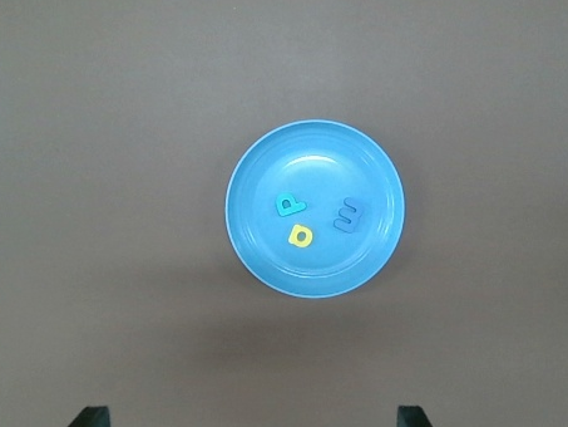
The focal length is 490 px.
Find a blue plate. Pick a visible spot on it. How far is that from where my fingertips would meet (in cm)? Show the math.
Where the fingertips would meet: pixel (255, 416), depth ≈ 16.4 cm
Blue plate: pixel (314, 192), depth ≈ 54.9 cm
Forward = object depth - fingertip depth = 54.9 - 16.4 = 38.5 cm
Right of the fingertips ≈ 4.2 cm
Down from the fingertips ≈ -10.7 cm
Straight-line distance = sqrt(forward^2 + right^2 + down^2) = sqrt(38.5^2 + 4.2^2 + (-10.7)^2) = 40.2 cm
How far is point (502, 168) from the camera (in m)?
0.56
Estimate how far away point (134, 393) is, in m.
0.59
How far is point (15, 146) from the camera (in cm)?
54.0
